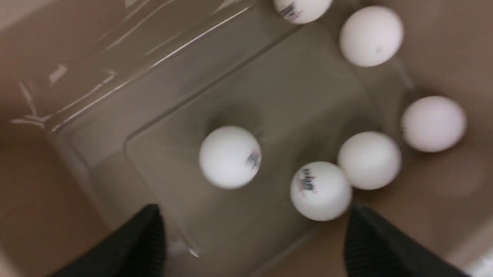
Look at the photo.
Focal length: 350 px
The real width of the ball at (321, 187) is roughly forty-one millimetres.
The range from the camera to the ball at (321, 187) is two hundred thirty-five millimetres.
